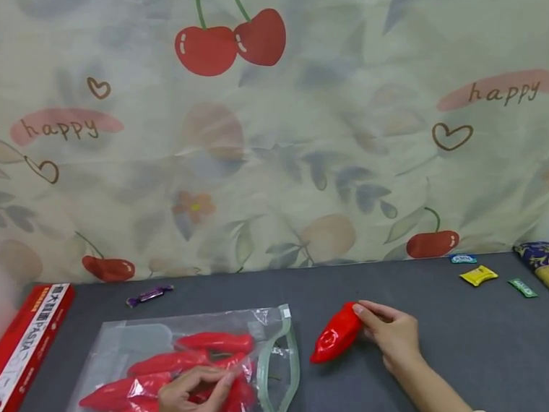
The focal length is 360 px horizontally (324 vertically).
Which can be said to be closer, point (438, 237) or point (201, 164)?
point (201, 164)

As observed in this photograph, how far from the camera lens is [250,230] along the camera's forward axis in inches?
25.89

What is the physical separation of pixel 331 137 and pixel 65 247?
52.8cm

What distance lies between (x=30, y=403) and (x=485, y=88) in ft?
2.659

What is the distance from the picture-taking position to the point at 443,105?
1.813ft

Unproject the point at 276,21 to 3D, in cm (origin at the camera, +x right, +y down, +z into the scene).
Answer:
(0.1, -24.7, 45.1)

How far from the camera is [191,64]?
1.555 feet

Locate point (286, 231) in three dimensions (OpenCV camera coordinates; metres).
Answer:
(0.021, 0.052, 0.666)

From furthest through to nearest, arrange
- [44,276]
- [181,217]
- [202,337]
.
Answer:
[44,276]
[181,217]
[202,337]

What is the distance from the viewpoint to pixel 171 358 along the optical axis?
0.516 metres

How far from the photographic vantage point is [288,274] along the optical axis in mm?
716

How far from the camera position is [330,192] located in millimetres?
629

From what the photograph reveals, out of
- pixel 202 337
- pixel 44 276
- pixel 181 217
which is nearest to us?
pixel 202 337

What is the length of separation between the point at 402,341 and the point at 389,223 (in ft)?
0.837

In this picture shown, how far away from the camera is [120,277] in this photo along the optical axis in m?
0.691

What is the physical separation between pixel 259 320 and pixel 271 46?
43.6cm

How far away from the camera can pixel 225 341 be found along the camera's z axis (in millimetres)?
535

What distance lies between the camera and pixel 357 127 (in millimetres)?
556

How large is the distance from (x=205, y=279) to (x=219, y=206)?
19.1cm

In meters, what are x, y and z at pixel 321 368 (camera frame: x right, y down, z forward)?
(0.070, 0.270, 0.530)

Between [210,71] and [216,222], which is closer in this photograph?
[210,71]

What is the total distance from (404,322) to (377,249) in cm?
22.9

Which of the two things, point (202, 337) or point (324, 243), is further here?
point (324, 243)
